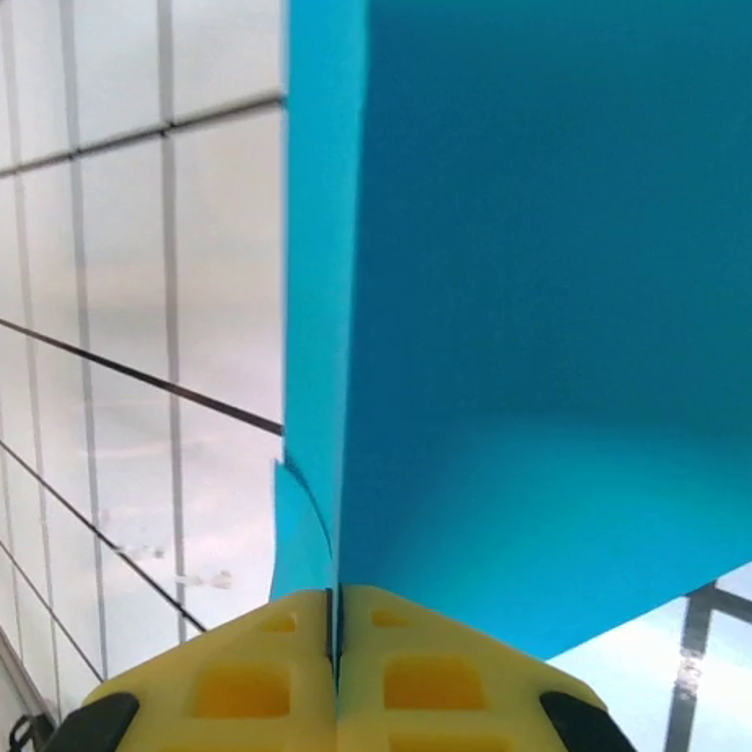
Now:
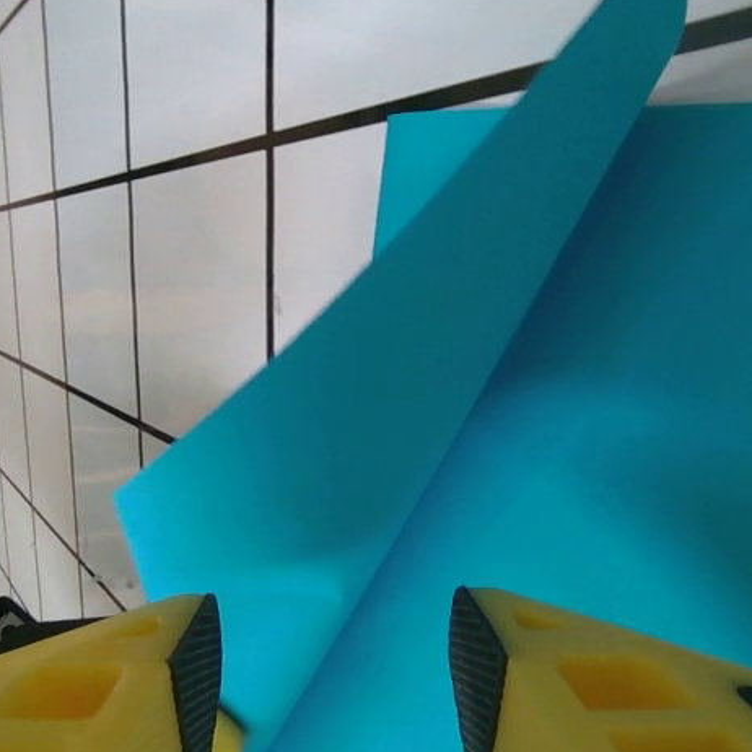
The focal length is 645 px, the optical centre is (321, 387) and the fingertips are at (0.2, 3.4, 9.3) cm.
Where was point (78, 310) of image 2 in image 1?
[100, 273]
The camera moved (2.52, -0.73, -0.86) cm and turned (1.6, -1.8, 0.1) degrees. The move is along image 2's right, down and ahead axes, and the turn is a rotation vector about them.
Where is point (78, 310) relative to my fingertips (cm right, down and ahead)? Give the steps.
Match in image 1: (100, 273)
Lens distortion: small
With the camera's turn undone = (100, 273) rotated by (-1.6, 1.8, -0.1) degrees = (123, 293)
Disparity in x = 123 - 78 = 45 px
Pixels from centre = 123 - 321 = -198 px
Depth = (focal length * move right - pixels from centre * move ahead) / disparity = (645 * 2.52 - (-198) * (-0.86)) / 45 = (1625.4 - 170.28) / 45 = 1455.12 / 45 = 32.3 cm
Right of the camera = (x - centre x) * depth / focal length = (78 - 321) * 32.3 / 645 = -12.2 cm
Down from the camera = (y - centre y) * depth / focal length = (310 - 387) * 32.3 / 645 = -3.9 cm
From the fingertips = (right, down, depth) - fingertips = (-12.2, -3.9, 32.3) - (0.2, 3.4, 9.3) = (-12.4, -7.3, 23.0) cm
Would closing now pinch that exact spot? no
